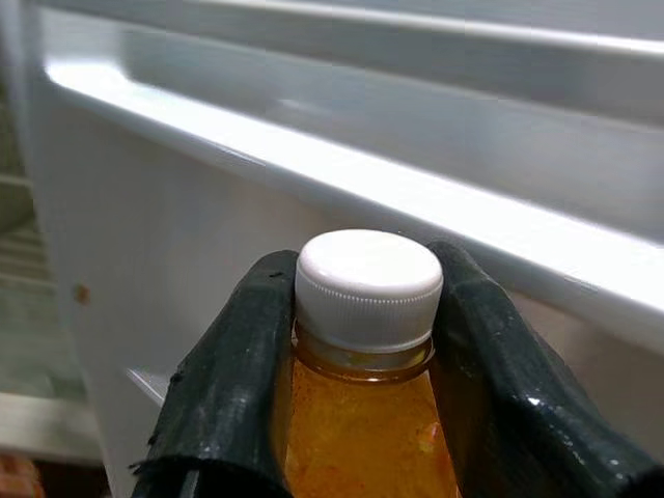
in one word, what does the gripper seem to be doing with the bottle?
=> grasping
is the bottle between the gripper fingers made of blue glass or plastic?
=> no, it's amber
I'm wondering how far the point at x=628, y=302 is from the white screw cap at pixel x=368, y=292. In cm, please.
=> I get 6.4cm.
The white screw cap at pixel x=368, y=292 is how far from the camera in cm?
=> Roughly 7.1cm from the viewpoint.
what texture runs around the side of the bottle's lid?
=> fine vertical ridges
